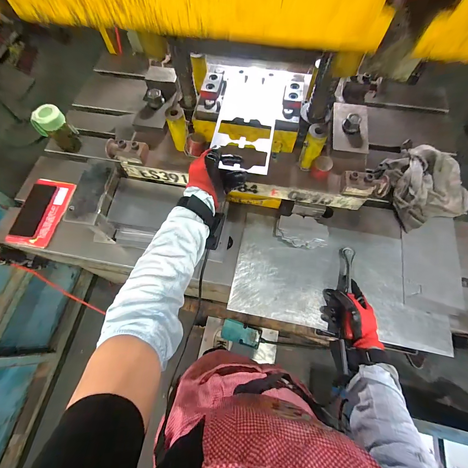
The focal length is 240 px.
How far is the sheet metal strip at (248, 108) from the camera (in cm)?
52.1
